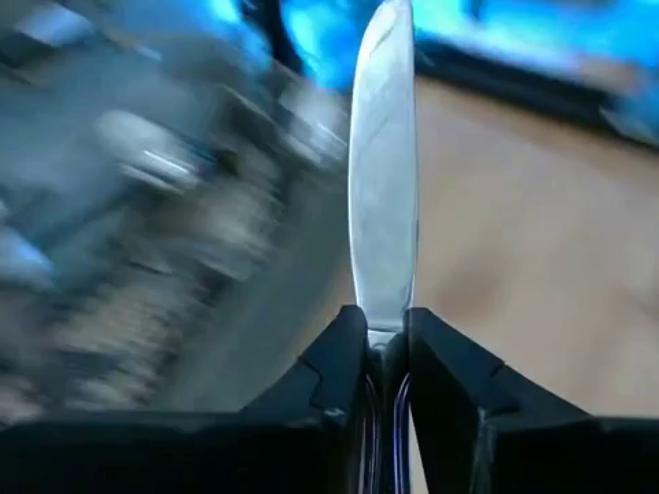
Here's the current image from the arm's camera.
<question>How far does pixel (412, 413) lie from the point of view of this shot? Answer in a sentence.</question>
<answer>The camera is separated from pixel (412, 413) by 8.8 cm.</answer>
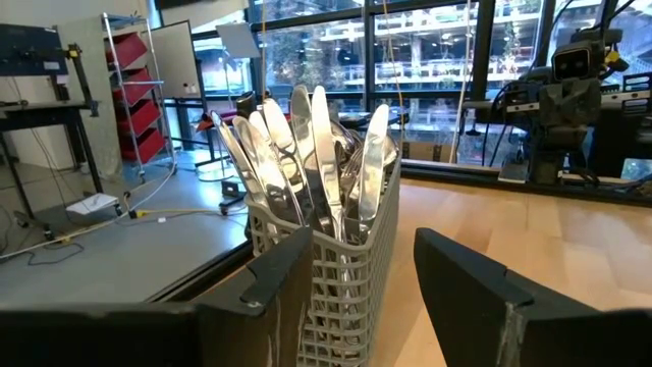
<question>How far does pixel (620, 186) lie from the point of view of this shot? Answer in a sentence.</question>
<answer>The camera is separated from pixel (620, 186) by 59.1 cm.</answer>
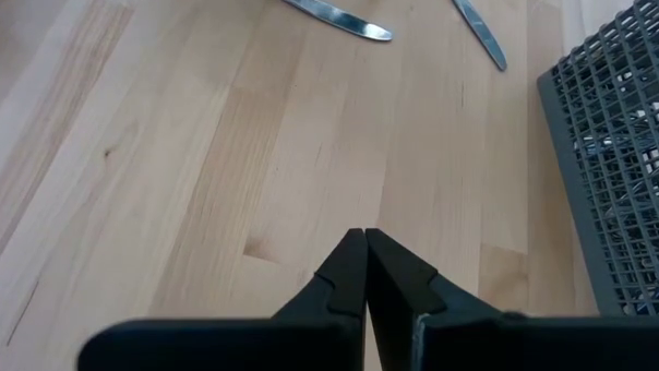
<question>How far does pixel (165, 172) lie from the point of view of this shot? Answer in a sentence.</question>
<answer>The camera is separated from pixel (165, 172) by 25.6 cm.</answer>
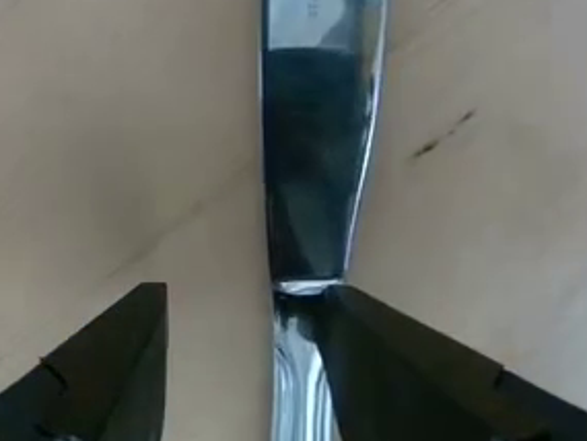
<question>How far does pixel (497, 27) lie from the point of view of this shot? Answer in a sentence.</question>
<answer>The camera is separated from pixel (497, 27) by 11.0 cm.</answer>
